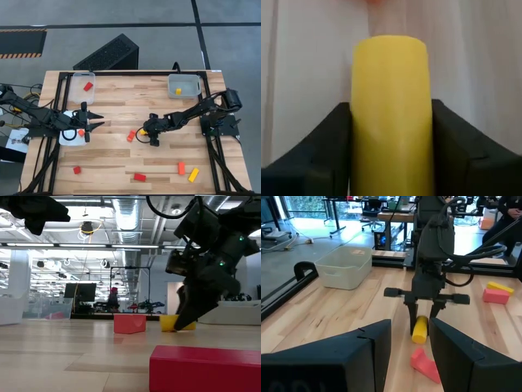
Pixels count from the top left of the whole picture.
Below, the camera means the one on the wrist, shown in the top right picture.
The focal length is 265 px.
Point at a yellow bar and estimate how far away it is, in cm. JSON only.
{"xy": [390, 118], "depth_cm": 8.3}
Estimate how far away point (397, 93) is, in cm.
8.5
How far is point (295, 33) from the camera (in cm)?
11.7
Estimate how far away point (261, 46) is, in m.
0.117
